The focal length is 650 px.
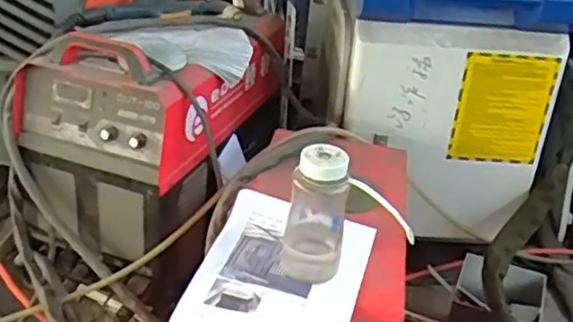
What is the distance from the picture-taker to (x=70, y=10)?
52.71 inches

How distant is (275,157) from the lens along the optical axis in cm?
109.9

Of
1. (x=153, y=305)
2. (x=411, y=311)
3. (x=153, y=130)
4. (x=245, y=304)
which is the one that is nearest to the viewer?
(x=245, y=304)

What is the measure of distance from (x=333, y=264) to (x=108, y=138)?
0.465m

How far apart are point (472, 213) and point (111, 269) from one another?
0.762 metres

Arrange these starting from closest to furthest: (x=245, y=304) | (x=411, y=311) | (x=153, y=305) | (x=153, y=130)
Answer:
1. (x=245, y=304)
2. (x=153, y=130)
3. (x=153, y=305)
4. (x=411, y=311)

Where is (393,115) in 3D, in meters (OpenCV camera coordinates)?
(0.211, -0.090, 1.290)

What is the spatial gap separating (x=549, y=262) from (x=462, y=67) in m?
0.586

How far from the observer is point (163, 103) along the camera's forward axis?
1055mm

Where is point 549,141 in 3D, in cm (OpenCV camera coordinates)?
(56.2, -4.2, 138.8)

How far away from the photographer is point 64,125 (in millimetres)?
1132

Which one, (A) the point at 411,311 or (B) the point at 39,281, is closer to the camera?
(B) the point at 39,281

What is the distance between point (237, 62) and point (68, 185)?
371mm

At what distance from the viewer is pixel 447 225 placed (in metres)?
1.420

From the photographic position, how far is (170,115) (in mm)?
1078

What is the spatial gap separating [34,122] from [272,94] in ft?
1.547

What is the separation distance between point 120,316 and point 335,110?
59.6cm

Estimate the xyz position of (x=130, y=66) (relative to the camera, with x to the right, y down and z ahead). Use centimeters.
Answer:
(-25.3, -15.3, 106.2)

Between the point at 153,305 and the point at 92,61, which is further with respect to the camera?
the point at 153,305

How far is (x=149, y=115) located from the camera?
3.529 feet

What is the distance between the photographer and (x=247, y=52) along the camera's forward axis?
1218mm

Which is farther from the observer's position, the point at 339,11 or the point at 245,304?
the point at 339,11

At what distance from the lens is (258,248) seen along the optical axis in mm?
913
